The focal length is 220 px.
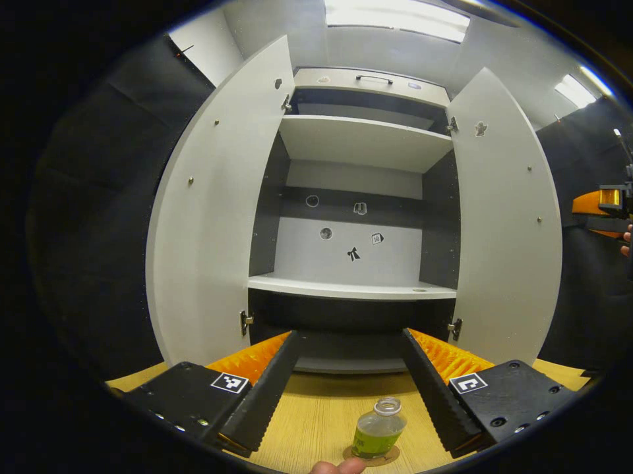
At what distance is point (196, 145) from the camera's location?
0.181 metres

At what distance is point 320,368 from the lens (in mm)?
372

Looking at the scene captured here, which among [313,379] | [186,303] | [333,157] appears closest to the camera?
[186,303]

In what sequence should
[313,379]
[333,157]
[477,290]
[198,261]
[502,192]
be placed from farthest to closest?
[333,157], [313,379], [477,290], [502,192], [198,261]

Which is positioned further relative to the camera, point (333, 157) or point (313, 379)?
point (333, 157)

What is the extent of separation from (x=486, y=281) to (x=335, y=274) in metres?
0.444

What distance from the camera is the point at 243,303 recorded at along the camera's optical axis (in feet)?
1.211

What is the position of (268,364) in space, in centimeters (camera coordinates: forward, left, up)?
(9.4, 3.0, -7.7)

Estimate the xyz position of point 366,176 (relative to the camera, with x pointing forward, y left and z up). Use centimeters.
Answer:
(65.7, -15.5, 22.7)

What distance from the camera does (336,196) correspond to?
65.9 centimetres

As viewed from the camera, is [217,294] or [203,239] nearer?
[203,239]

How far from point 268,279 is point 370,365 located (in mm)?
321

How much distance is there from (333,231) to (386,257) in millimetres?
193

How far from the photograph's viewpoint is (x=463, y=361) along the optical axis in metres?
0.074

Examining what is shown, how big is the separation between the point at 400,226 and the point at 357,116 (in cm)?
43.9

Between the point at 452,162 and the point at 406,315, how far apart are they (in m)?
0.552

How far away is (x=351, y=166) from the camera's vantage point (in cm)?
66.1

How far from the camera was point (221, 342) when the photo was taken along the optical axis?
269mm

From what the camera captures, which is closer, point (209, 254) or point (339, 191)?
point (209, 254)

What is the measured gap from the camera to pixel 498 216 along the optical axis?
272 millimetres

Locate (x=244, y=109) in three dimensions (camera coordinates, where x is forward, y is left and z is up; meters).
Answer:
(0.258, 0.122, 0.219)

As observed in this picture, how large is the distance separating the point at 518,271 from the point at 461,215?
0.738 ft

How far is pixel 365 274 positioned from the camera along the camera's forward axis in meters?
0.650
